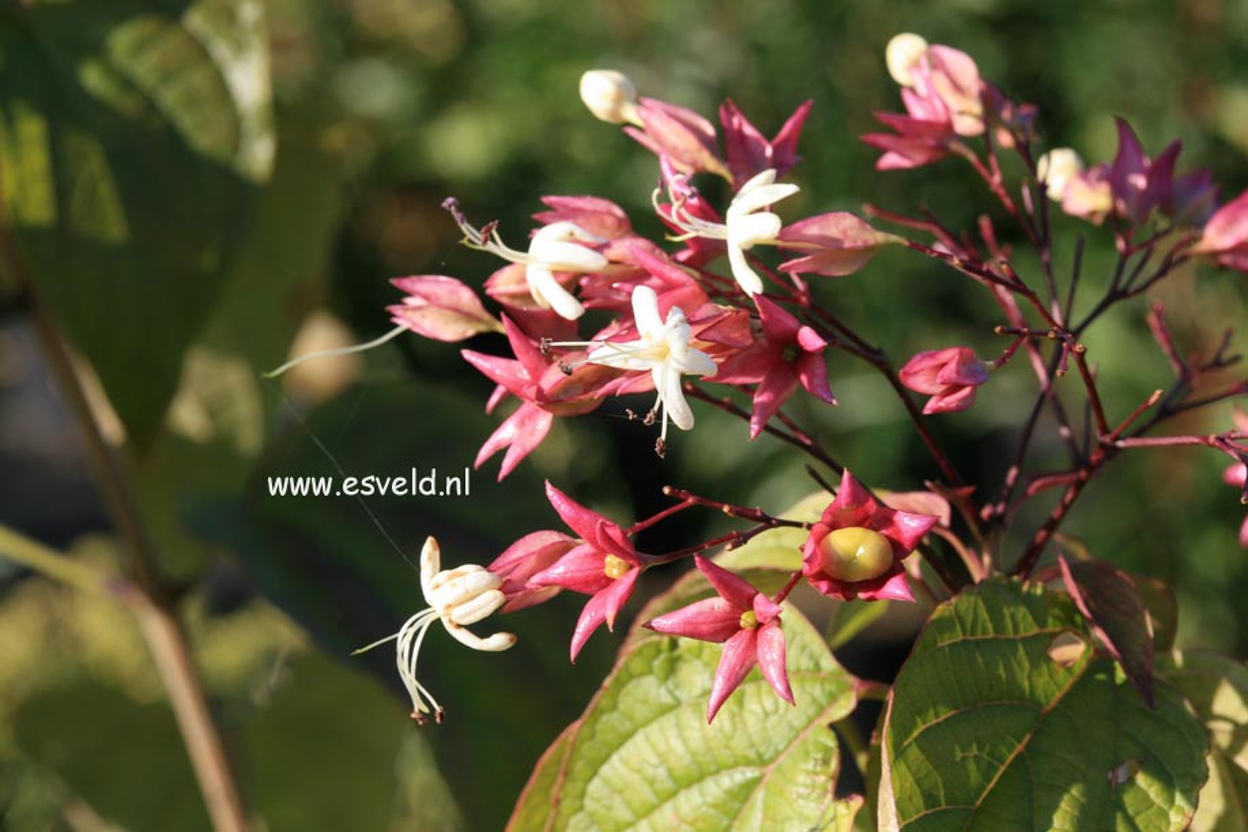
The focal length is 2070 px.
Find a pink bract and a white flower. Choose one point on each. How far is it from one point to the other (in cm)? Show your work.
Pink bract: at (732, 633), depth: about 23.0 cm
White flower: at (453, 614), depth: about 23.4 cm
Offset across the image: about 3.1 cm
Depth offset = 23.4 - 23.0 = 0.4 cm
Distance = sqrt(offset across the image^2 + depth offset^2) = sqrt(3.1^2 + 0.4^2) = 3.1 cm
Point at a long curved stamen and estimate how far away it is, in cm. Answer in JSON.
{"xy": [336, 352], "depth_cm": 26.5}
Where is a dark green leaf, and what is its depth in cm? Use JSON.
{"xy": [1113, 616], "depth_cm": 24.0}
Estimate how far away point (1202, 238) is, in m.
0.28
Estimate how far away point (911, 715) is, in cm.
23.1
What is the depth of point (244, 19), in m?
0.40
